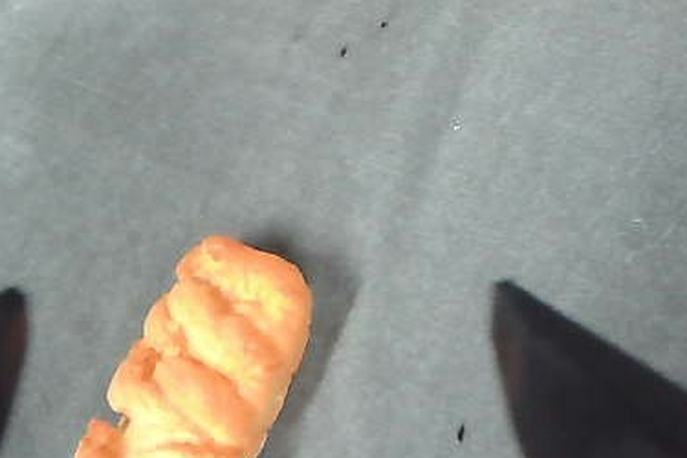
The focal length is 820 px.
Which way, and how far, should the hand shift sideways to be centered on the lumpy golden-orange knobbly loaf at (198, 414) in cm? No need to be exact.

For the lumpy golden-orange knobbly loaf at (198, 414): 2 centimeters to the left.

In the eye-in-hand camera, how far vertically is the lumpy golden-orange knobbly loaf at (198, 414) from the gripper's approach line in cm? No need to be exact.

13 centimeters down.

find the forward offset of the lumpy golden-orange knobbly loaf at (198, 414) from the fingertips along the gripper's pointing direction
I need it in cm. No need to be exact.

12 centimeters or so.

